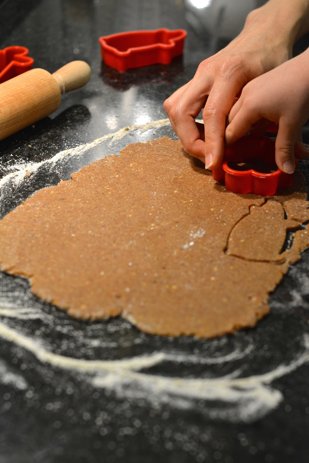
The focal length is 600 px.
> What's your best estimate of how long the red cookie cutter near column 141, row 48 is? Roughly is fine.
About 9 cm.
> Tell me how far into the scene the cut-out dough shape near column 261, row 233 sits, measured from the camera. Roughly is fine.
About 44 cm.
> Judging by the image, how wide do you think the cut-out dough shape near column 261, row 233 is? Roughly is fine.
About 4 cm.
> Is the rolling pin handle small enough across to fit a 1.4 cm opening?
No.
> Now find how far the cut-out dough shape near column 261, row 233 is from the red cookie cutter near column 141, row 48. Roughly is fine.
About 30 cm.
